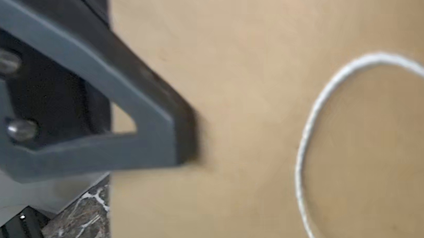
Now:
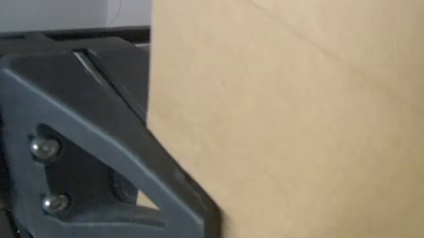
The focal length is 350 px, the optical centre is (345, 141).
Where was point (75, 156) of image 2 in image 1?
[40, 75]
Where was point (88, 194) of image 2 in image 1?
[59, 123]
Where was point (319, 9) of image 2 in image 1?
out of view
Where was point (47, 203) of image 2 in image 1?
[13, 129]
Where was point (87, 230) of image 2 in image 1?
[57, 156]
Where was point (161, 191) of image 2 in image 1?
[126, 89]
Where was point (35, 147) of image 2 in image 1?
out of view
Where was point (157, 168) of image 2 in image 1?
[117, 66]
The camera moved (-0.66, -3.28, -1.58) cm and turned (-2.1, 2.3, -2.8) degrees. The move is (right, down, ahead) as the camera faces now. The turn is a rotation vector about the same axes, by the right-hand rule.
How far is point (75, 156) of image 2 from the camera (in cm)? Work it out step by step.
Match in image 1: (40, 75)
Lens distortion: small
Without the rotation = (40, 75) rotated by (2.1, -2.3, 2.8) degrees = (16, 43)
Shift in y = 43 - 156 = -113 px
Pixels from centre = 43 - 141 = -98 px
Depth = (focal length · move down - pixels from centre · move ahead) / shift = (350 · (-3.28) - (-98) · (-1.58)) / (-113) = (-1148 - 154.84) / (-113) = -1302.84 / (-113) = 11.5 cm
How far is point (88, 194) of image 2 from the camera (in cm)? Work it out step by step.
Match in image 1: (59, 123)
Lens distortion: small
Without the rotation = (59, 123) rotated by (2.1, -2.3, 2.8) degrees = (35, 94)
Shift in y = 94 - 194 = -100 px
Pixels from centre = 94 - 141 = -47 px
Depth = (focal length · move down - pixels from centre · move ahead) / shift = (350 · (-3.28) - (-47) · (-1.58)) / (-100) = (-1148 - 74.26) / (-100) = -1222.26 / (-100) = 12.2 cm
